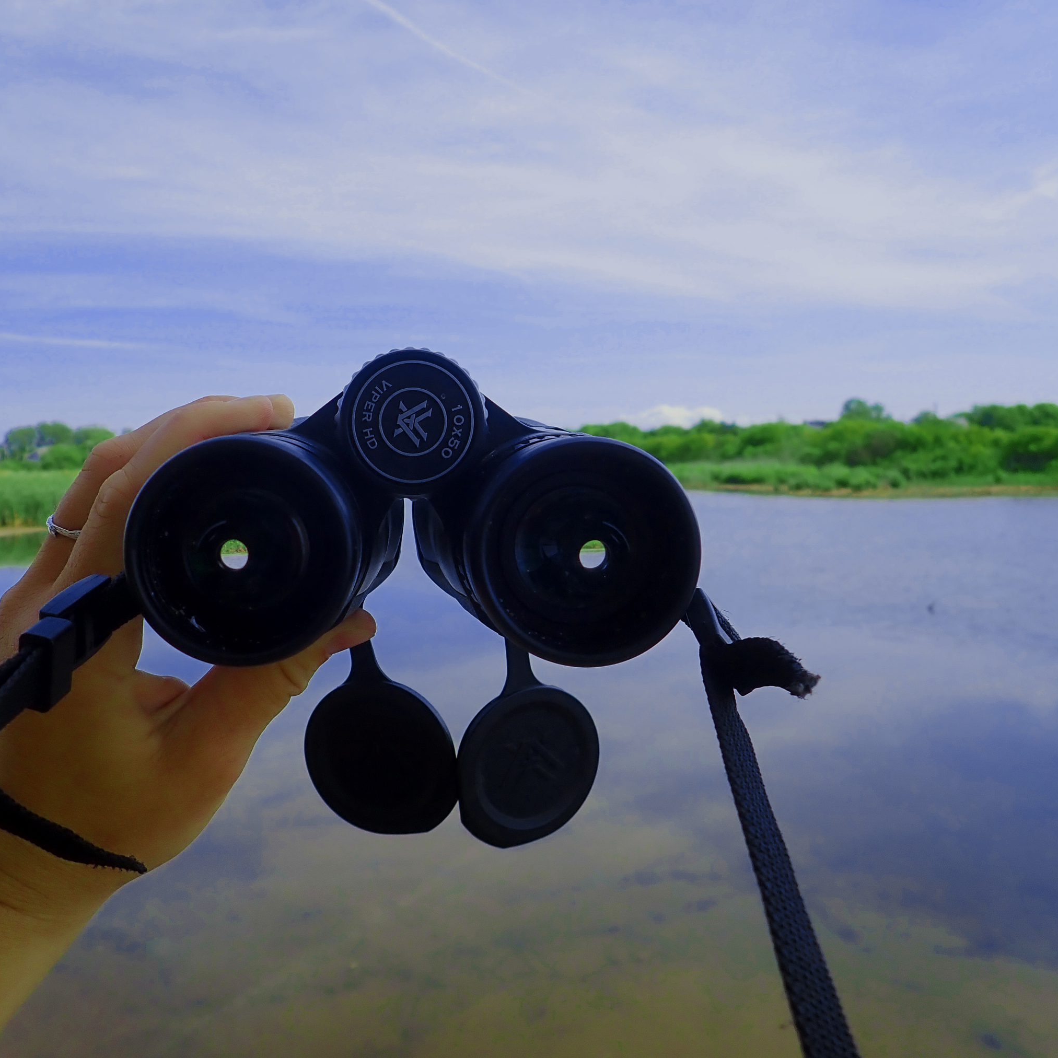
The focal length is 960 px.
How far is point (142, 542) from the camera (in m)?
0.208
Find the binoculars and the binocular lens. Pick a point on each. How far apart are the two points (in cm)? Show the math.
Binoculars: pixel (473, 539), depth ≈ 22.1 cm
Binocular lens: pixel (244, 550), depth ≈ 22.4 cm
Difference across the image ≈ 5.3 cm
Depth difference = 22.4 - 22.1 = 0.3 cm
Distance = √(difference across the image² + depth difference²) = √(5.3² + 0.3²) = 5.3 cm
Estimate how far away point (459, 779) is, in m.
0.294
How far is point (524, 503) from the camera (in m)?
0.224
